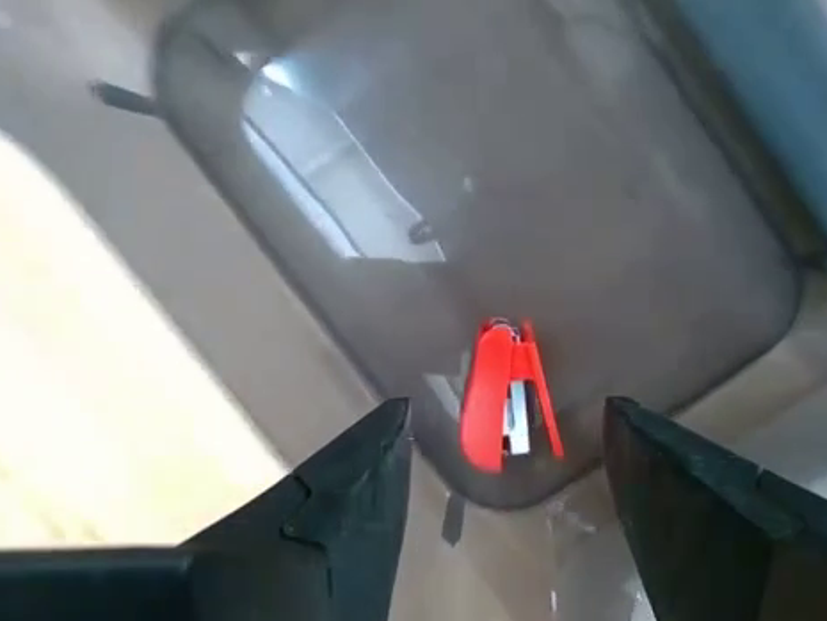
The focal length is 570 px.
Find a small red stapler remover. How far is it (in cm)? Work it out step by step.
Location: (507, 367)
Opposite edges: (483, 326), (514, 454)
Span in the image = √((514 - 483)² + (454 - 326)²) = 132 px
Real span ≈ 3.6 cm
Depth = focal length × real span / span in the image = 570 × 3.6 / 132 = 15.5 cm
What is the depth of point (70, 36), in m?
0.159
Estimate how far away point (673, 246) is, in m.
0.159
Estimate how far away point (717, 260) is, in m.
0.158
